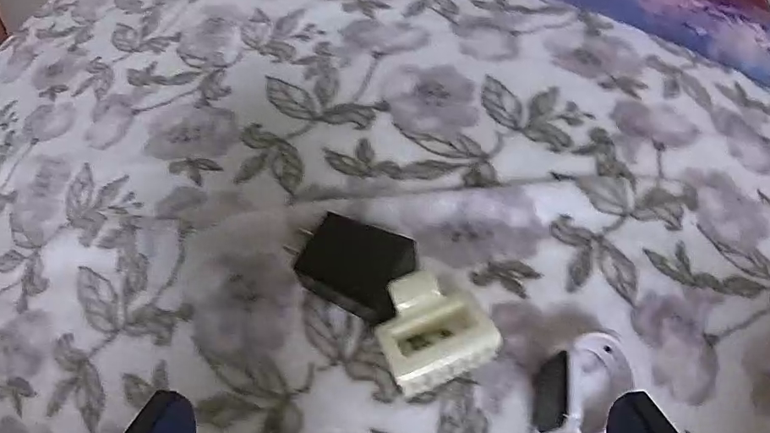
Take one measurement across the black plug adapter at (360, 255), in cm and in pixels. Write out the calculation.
True size ≈ 4.4 cm
Edge pixels: (336, 304), (375, 227)
Size in pixels = sqrt((375 - 336)^2 + (304 - 227)^2) = 86 px
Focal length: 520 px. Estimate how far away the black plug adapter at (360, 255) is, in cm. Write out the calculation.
Depth = focal length * true size / size in pixels = 520 * 4.4 / 86 = 26.6 cm
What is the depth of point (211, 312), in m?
0.273
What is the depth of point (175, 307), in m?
0.275
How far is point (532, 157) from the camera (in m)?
0.315
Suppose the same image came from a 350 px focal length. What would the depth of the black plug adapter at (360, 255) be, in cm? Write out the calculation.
Depth = focal length * true size / size in pixels = 350 * 4.4 / 86 = 17.9 cm
